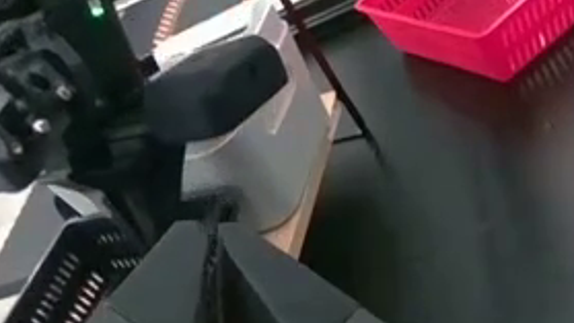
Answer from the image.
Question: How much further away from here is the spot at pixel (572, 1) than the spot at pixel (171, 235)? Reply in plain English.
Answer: The difference in camera distance, the spot at pixel (572, 1) minus the spot at pixel (171, 235), is 0.410 m.

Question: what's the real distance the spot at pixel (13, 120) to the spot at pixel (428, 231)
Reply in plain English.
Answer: Measured point to point, the spot at pixel (13, 120) and the spot at pixel (428, 231) are 0.281 m apart.

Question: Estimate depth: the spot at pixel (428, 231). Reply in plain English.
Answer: From the lens, the spot at pixel (428, 231) is about 0.449 m away.

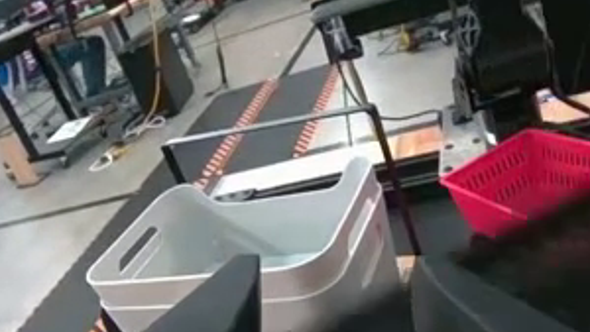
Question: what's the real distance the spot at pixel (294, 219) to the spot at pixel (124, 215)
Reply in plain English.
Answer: Measured point to point, the spot at pixel (294, 219) and the spot at pixel (124, 215) are 2.777 m apart.

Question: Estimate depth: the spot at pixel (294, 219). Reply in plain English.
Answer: From the lens, the spot at pixel (294, 219) is about 0.511 m away.

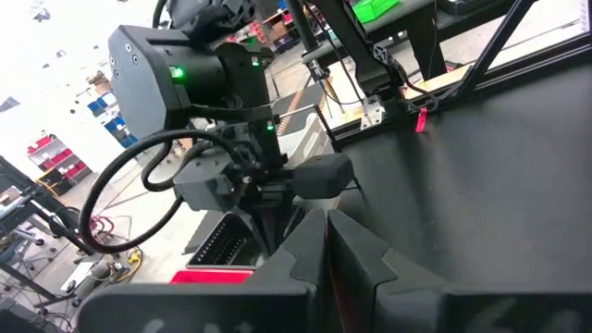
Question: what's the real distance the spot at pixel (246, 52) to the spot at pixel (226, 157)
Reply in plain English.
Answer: Measured point to point, the spot at pixel (246, 52) and the spot at pixel (226, 157) are 0.100 m apart.

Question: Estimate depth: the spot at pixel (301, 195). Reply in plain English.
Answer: From the lens, the spot at pixel (301, 195) is about 0.266 m away.

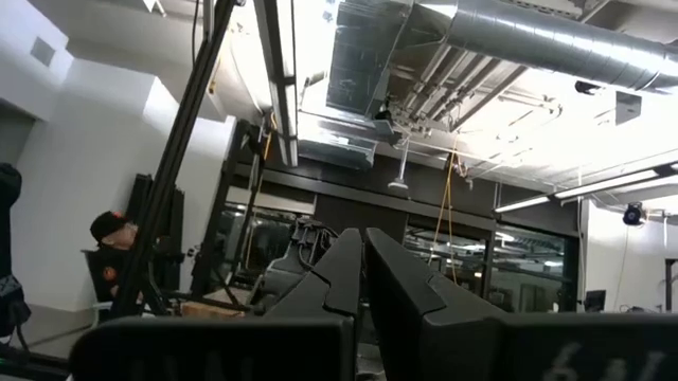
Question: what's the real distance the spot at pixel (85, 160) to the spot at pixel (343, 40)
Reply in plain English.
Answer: Measured point to point, the spot at pixel (85, 160) and the spot at pixel (343, 40) are 3.113 m apart.

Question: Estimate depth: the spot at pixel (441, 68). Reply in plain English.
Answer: From the lens, the spot at pixel (441, 68) is about 3.252 m away.

